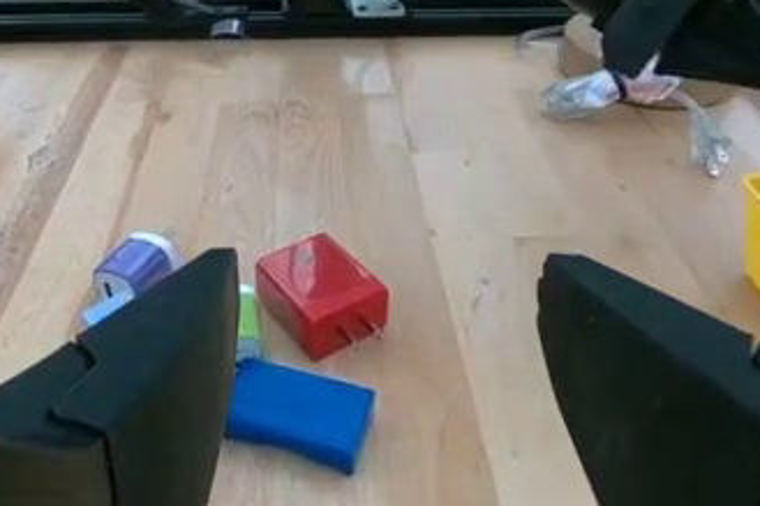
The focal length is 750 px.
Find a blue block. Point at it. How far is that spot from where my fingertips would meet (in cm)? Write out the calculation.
Where the fingertips would meet: pixel (385, 275), depth ≈ 10.9 cm
Blue block: pixel (301, 412), depth ≈ 31.8 cm
Forward = object depth - fingertip depth = 31.8 - 10.9 = 20.9 cm
Right of the fingertips ≈ -1.5 cm
Down from the fingertips ≈ 9.4 cm
Total distance = √(forward² + right² + down²) = √(20.9² + (-1.5)² + 9.4²) = 23.0 cm
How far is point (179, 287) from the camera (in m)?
0.089
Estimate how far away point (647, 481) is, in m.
0.077
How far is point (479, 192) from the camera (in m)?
0.485
